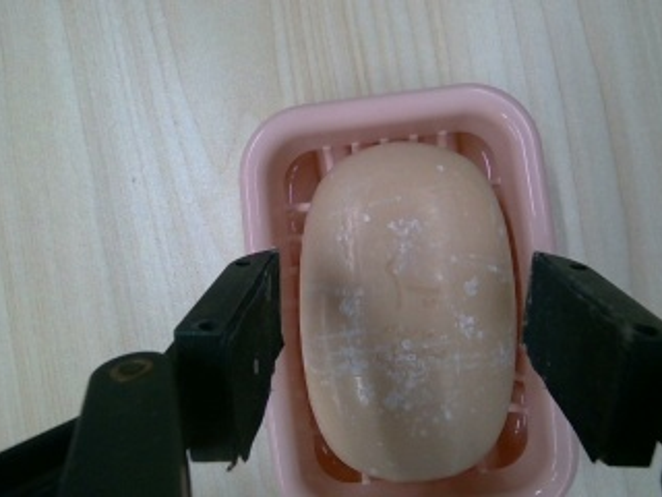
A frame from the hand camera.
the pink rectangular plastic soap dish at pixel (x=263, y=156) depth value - 127 mm
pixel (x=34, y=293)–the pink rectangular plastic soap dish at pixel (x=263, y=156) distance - 110 mm
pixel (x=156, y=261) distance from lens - 166 mm
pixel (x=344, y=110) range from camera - 124 mm
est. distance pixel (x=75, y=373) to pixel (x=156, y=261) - 51 mm
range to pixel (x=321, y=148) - 129 mm
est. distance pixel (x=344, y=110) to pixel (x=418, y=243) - 43 mm
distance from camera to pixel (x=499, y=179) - 125 mm
